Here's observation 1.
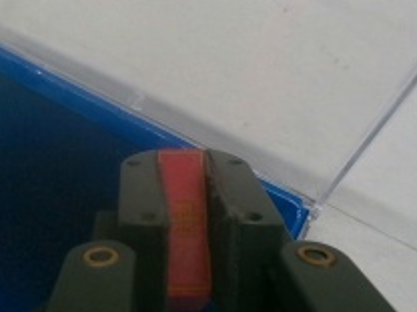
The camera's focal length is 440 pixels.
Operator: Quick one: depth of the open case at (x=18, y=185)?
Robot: 5 inches
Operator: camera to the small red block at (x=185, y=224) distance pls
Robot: 4 inches
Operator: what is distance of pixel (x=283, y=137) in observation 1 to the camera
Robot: 6 inches
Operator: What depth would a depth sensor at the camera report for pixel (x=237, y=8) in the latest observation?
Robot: 7 inches
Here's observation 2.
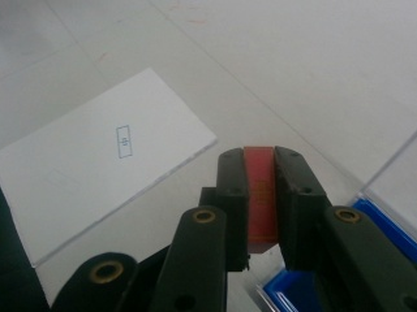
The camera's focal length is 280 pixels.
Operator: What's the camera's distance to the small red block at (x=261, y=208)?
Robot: 4 inches
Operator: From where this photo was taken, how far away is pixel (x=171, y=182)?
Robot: 8 inches
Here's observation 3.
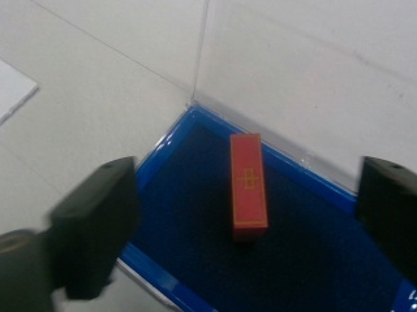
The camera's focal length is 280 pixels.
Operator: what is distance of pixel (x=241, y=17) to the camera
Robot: 8 inches
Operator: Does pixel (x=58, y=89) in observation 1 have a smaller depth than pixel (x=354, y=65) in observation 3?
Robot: yes
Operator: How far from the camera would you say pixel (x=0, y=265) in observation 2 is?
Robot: 8 inches
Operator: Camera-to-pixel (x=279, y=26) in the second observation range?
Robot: 11 inches
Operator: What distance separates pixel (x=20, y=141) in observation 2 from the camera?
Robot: 10 inches
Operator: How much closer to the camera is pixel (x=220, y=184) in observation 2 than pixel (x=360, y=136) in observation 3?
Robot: 3 inches
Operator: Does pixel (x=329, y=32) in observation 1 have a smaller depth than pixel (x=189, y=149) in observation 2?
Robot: yes
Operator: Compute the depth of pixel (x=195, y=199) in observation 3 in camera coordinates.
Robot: 5 inches
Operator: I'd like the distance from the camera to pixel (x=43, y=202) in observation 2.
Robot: 8 inches
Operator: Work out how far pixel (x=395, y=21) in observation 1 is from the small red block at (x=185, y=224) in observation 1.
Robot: 6 inches
